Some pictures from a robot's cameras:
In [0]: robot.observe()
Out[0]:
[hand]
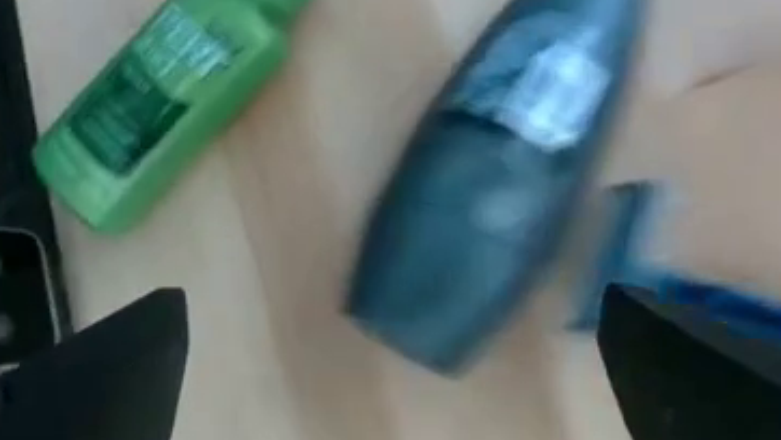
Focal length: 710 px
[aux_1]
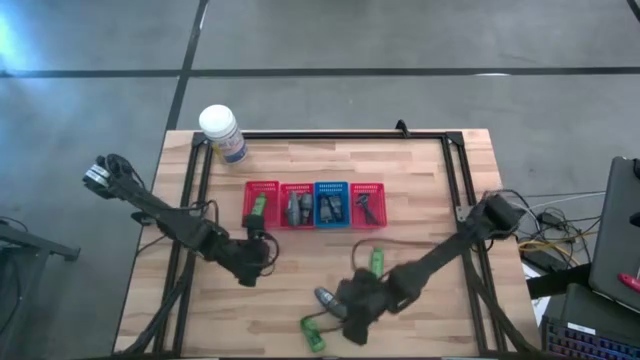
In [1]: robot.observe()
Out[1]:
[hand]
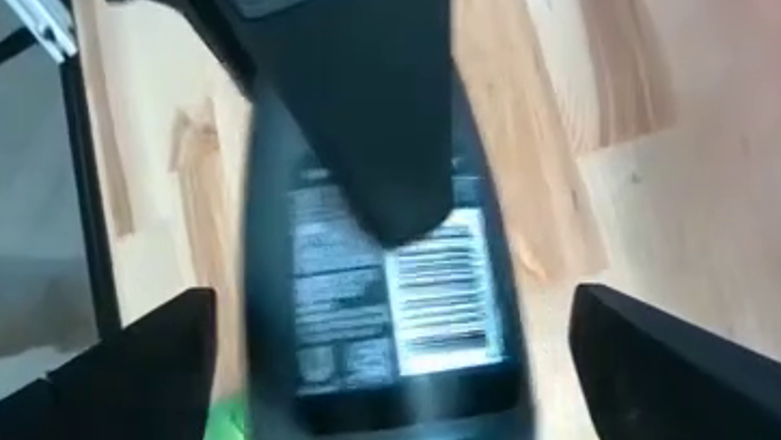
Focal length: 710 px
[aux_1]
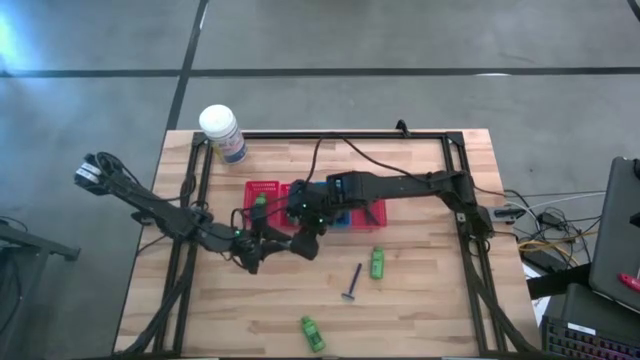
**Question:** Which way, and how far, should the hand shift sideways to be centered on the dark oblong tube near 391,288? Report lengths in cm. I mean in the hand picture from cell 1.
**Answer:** That's 0.4 cm left.

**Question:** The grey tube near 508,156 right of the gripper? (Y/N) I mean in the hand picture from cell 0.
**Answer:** Y

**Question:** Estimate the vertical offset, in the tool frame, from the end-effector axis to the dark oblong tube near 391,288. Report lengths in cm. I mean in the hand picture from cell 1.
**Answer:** Shift 1.2 cm up to line up.

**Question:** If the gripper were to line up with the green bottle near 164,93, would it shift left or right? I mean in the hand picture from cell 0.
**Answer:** Confirmed: left.

